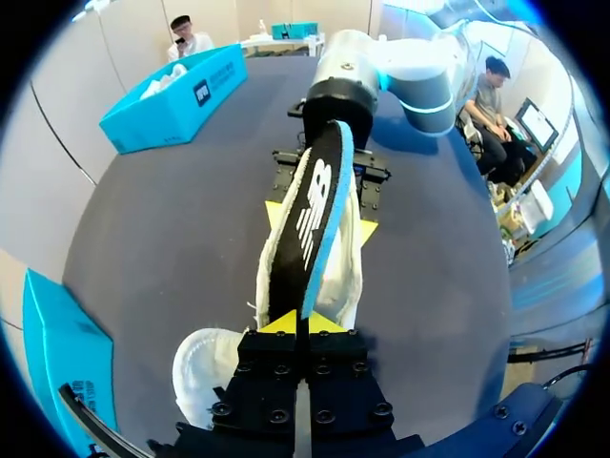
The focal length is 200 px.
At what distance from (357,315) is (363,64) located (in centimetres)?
32.5

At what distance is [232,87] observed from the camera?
43.7 cm

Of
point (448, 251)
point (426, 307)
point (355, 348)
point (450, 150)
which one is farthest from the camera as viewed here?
point (450, 150)

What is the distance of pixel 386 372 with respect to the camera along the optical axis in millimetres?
175

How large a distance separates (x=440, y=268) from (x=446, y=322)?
0.074 meters

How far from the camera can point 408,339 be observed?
0.624ft

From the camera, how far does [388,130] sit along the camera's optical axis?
35.1cm

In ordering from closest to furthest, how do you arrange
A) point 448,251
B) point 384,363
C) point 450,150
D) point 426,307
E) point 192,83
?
point 384,363
point 426,307
point 448,251
point 192,83
point 450,150

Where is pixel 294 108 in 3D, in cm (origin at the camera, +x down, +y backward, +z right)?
(-17.0, -23.7, -1.2)

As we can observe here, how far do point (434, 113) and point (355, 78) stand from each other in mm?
145

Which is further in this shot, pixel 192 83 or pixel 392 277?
pixel 192 83

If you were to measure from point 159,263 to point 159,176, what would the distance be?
0.190 metres

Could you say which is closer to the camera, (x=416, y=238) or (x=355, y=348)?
(x=355, y=348)

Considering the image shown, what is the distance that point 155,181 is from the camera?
0.306 metres

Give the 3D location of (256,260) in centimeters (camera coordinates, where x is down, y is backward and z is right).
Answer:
(3.3, -23.8, -5.7)

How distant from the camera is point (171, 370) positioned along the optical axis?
171mm

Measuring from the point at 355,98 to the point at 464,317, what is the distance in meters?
0.294

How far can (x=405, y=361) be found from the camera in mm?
178

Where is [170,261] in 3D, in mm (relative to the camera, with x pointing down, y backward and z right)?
(40, -237, -187)

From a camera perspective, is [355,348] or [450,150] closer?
[355,348]

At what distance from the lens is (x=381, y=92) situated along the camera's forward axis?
442 mm

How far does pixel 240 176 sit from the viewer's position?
297 mm
